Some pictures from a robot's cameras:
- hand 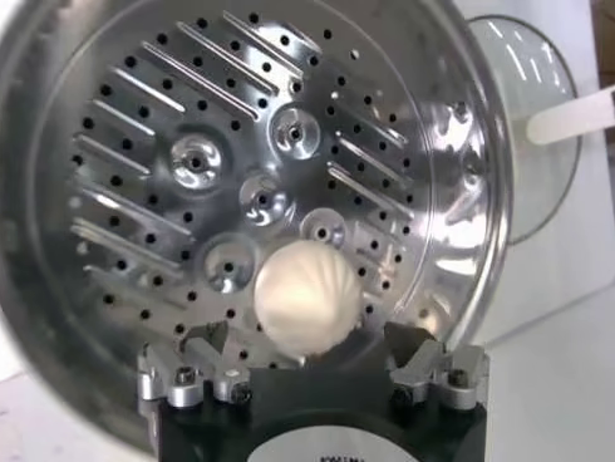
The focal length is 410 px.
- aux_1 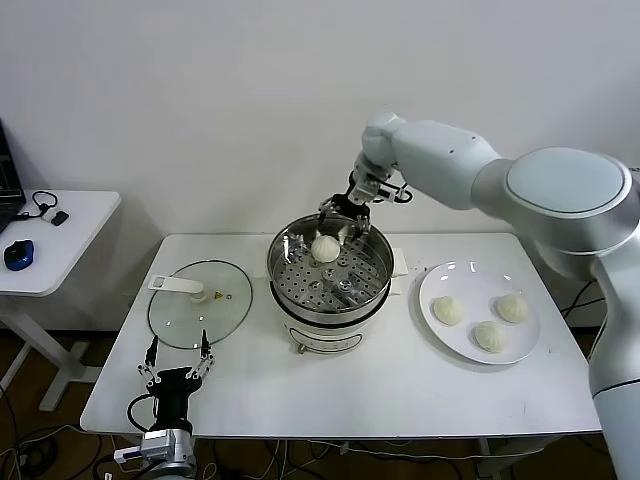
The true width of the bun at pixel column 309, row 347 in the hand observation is 6.9 cm.
